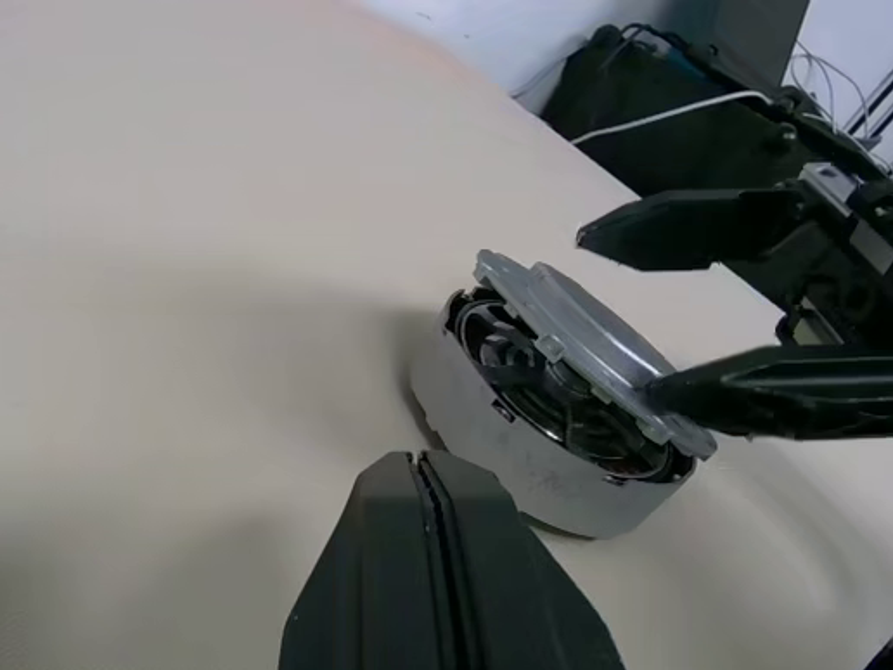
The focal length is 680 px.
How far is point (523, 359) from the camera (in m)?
0.201
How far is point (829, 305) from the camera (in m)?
0.217
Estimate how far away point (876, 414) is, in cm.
17.1
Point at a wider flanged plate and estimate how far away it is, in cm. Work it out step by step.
Location: (580, 333)
Edges: (479, 254), (715, 443)
Size in the image = sqrt((715 - 479)^2 + (443 - 254)^2) = 302 px
Physical size ≈ 9.0 cm
Distance = focal length * physical size / size in the image = 680 * 9.0 / 302 = 20.3 cm
